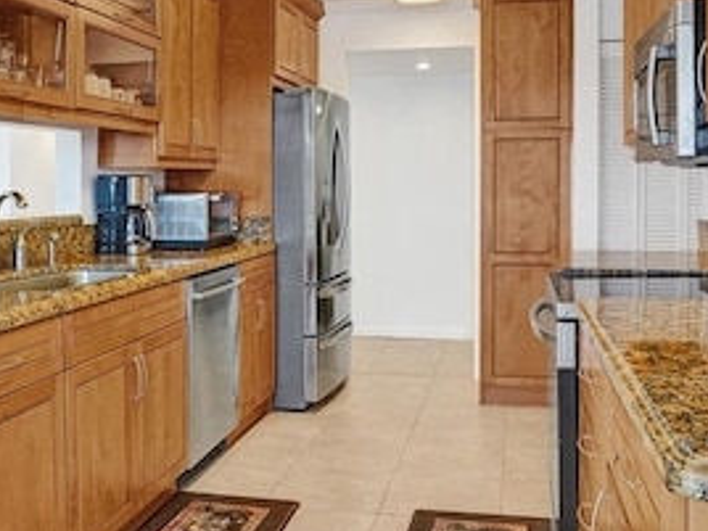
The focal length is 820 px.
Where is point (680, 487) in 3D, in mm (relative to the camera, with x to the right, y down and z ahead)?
(393, 261, 1052)

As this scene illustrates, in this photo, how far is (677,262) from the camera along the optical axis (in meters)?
3.42

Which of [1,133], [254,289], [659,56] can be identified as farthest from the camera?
[254,289]

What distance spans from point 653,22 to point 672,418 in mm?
1982

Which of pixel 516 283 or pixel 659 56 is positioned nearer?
pixel 659 56

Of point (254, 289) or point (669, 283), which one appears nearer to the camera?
point (669, 283)

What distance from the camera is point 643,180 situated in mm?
4538

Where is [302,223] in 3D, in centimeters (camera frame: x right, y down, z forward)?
(-28, -24, 444)

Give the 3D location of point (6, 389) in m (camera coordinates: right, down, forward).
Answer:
(-0.91, 0.31, 2.18)

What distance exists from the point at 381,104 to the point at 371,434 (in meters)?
3.05

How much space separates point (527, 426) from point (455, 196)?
246 centimetres

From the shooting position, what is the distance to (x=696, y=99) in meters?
2.16

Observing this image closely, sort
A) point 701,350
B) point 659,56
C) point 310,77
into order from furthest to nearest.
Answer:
point 310,77 → point 659,56 → point 701,350

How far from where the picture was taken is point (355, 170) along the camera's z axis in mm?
6474

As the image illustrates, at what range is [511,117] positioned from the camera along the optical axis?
4620 mm

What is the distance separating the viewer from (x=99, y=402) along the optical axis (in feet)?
8.80

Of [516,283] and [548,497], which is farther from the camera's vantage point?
[516,283]

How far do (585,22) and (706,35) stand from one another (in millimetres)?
2443

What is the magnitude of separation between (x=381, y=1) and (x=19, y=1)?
304 centimetres

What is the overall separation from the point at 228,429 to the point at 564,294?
1887 mm

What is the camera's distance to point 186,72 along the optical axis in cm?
400

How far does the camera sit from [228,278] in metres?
3.78

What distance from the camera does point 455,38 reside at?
207 inches
